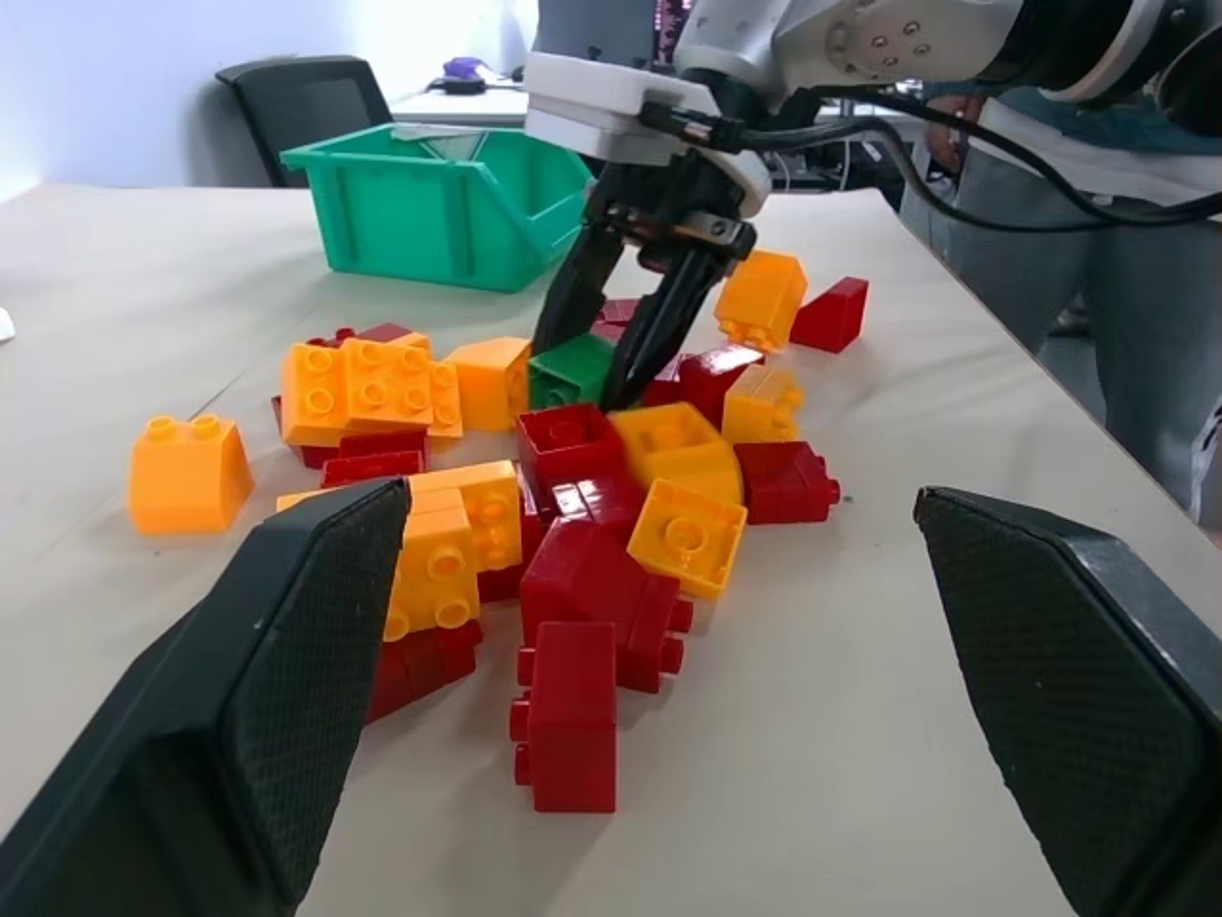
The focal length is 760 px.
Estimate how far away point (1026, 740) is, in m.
0.078
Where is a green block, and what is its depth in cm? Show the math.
Pixel: (566, 373)
Edge pixels: (529, 375), (609, 366)
Size in the image = √((609 - 529)² + (375 - 366)²) = 81 px
Physical size ≈ 3.6 cm
Distance = focal length · physical size / size in the image = 760 · 3.6 / 81 = 33.8 cm
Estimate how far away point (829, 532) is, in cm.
28.2
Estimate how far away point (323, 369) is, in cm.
28.9
